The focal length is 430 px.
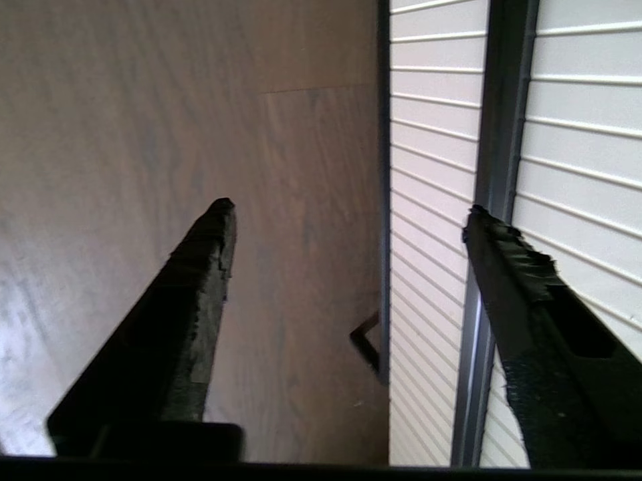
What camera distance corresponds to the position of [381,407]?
0.67 metres

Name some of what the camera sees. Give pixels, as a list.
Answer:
- handle [495, 153]

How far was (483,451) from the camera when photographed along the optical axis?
0.30 metres

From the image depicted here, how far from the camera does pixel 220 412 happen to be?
22.29 inches

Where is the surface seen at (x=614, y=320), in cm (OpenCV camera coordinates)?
(13.1, 3.6, 19.3)

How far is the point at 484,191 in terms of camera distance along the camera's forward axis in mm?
246

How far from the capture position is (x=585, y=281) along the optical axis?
0.20 meters

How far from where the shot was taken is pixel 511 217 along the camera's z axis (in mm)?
237

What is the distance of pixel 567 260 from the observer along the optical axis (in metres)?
0.21

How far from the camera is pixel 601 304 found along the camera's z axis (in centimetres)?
19.8
